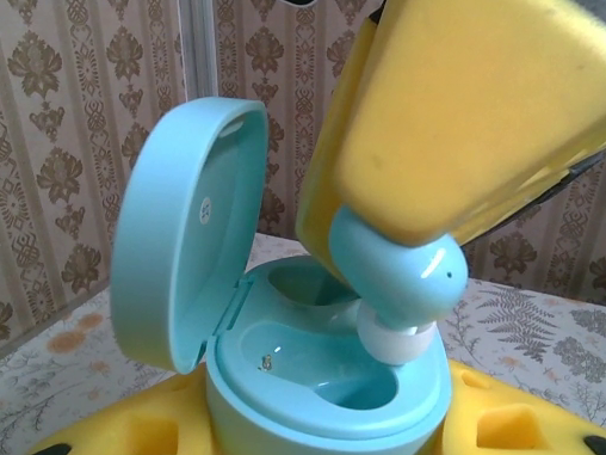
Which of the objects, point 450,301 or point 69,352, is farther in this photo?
point 69,352

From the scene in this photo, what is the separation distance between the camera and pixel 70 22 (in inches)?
22.32

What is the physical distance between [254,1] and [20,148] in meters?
0.398

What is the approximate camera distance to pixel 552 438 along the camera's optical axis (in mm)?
64

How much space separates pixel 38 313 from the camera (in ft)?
1.992

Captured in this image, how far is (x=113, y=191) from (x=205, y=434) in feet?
2.214

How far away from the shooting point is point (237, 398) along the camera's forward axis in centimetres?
6.9

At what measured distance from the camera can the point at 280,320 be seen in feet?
0.274

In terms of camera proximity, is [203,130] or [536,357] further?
[536,357]

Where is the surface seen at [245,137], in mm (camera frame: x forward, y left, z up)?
(88, 11, 17)

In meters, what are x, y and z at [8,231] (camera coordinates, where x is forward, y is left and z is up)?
(0.548, 0.343, -0.004)

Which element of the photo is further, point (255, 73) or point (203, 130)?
point (255, 73)

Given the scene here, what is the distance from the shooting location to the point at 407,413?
0.220ft

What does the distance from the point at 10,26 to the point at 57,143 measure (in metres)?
0.140

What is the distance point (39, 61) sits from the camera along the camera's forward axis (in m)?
0.542

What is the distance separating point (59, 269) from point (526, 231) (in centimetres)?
66.1

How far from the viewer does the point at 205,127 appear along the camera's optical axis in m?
0.065

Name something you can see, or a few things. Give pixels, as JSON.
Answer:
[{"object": "light-blue charging case", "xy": [325, 397]}]
